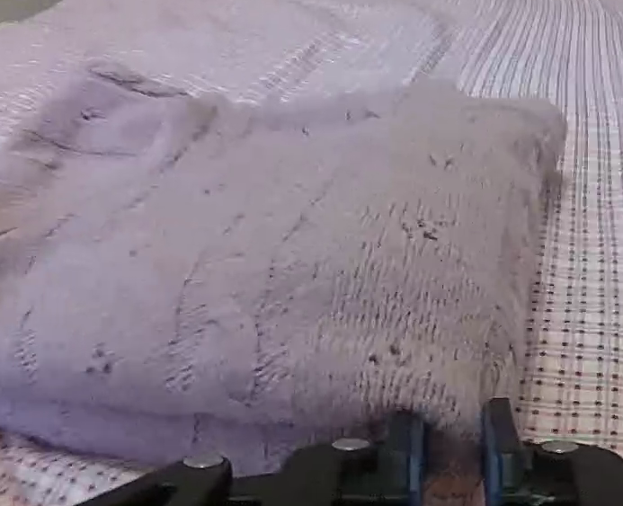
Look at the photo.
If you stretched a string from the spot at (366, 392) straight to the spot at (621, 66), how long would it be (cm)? Approximately 35.6 centimetres
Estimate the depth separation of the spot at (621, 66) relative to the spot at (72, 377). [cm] Approximately 24.0 centimetres
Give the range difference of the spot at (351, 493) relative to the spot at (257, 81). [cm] Approximately -33.9 centimetres
